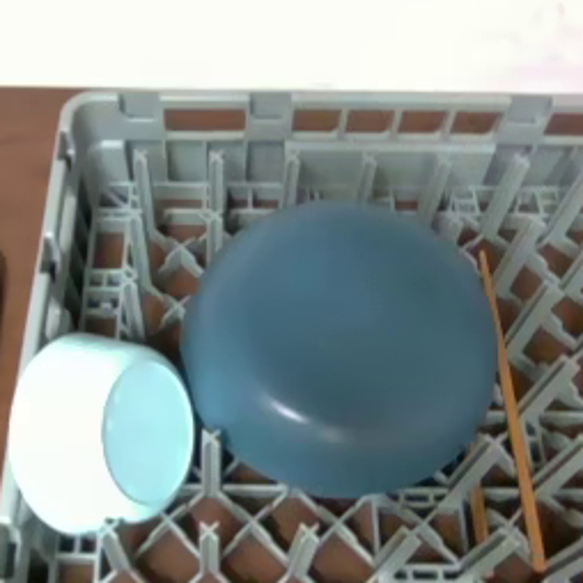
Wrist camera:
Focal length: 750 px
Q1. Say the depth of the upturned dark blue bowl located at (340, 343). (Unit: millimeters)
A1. Roughly 430 millimeters.

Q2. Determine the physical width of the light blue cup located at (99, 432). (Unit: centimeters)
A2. Roughly 10.9 centimeters.

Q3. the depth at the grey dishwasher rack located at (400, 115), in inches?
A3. Roughly 21.7 inches.

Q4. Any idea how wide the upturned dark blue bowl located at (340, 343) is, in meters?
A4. Roughly 0.187 meters.

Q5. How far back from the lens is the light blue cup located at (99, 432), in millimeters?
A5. Roughly 394 millimeters.

